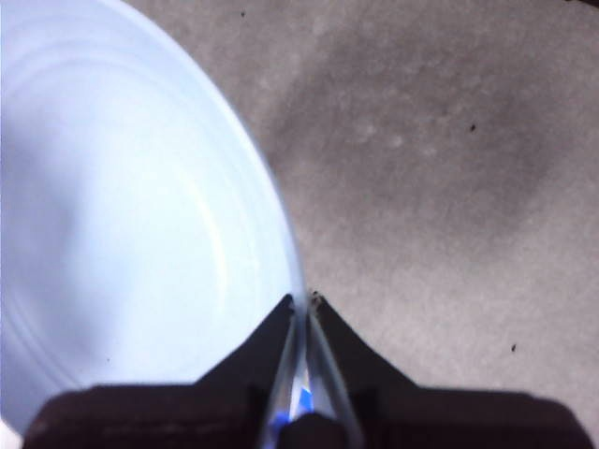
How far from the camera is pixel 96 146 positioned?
161 mm

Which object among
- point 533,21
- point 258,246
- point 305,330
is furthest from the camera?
point 533,21

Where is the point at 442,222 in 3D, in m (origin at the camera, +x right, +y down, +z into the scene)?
(0.104, -0.001, 0.325)

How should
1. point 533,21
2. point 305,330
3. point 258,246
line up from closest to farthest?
point 305,330
point 258,246
point 533,21

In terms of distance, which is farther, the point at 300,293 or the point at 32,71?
the point at 32,71

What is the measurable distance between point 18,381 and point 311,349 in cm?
14.0

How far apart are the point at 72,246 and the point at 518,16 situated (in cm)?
31.7

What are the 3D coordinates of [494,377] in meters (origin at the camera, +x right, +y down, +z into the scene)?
(0.142, 0.117, 0.320)

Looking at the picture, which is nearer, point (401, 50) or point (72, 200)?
point (72, 200)

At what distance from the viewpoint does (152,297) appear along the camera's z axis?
0.169m

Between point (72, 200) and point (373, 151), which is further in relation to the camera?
point (373, 151)

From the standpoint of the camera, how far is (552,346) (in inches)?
12.05

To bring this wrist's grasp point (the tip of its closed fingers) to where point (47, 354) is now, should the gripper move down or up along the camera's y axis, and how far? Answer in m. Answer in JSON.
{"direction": "down", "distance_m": 0.030}

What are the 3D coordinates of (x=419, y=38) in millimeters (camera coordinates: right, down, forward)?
(85, -140, 322)

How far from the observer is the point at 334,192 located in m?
0.351

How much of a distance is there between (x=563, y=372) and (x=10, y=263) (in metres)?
0.347

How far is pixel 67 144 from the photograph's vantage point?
164 millimetres

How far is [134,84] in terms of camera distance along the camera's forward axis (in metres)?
0.147

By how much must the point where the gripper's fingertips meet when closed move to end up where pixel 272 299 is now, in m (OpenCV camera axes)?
(-0.012, 0.002, 0.018)

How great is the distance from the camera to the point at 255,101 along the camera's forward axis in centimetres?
36.8

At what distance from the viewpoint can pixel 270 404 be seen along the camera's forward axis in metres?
0.078

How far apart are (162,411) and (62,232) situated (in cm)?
14.7

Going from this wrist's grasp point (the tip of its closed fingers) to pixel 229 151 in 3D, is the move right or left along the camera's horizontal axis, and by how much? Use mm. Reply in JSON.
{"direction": "left", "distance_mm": 26}

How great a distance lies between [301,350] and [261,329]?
0.070 feet

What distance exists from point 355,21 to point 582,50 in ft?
0.535

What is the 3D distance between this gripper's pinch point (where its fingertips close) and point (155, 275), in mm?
69

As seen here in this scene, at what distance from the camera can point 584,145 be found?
292 millimetres
